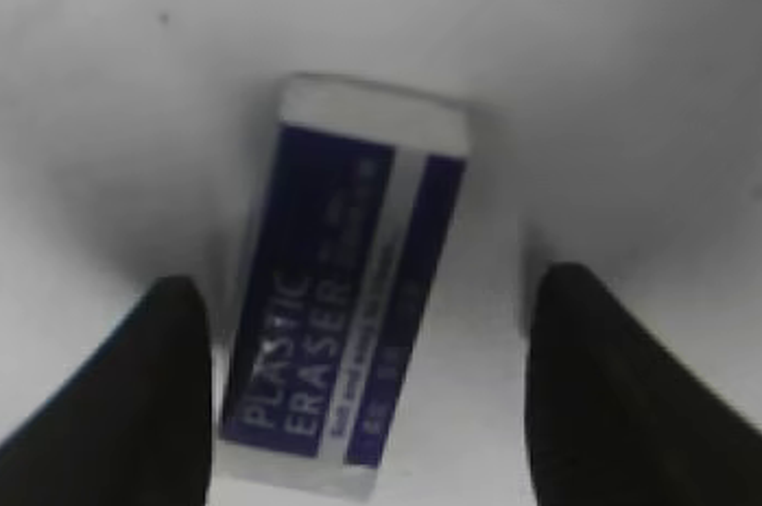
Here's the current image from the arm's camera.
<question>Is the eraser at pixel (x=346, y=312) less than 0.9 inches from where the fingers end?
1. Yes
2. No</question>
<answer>1</answer>
